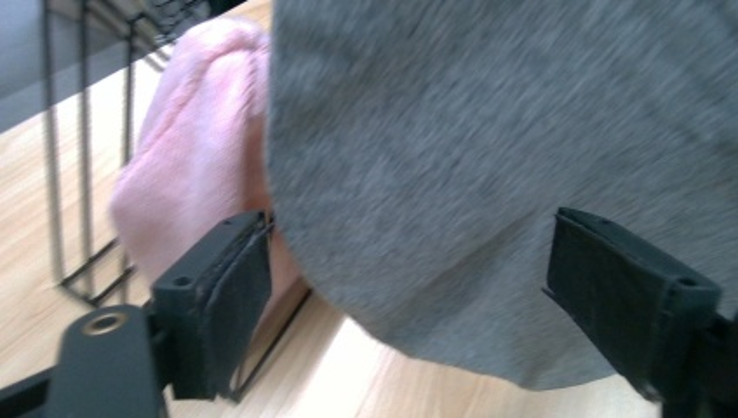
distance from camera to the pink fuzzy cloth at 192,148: 0.135 meters
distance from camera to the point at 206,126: 0.133 meters
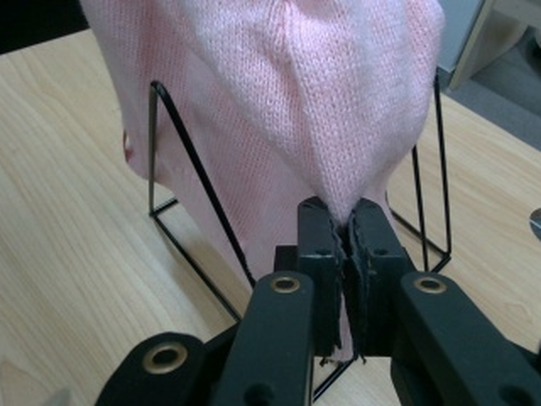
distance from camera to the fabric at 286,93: 0.093 meters
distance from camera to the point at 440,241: 0.296 meters
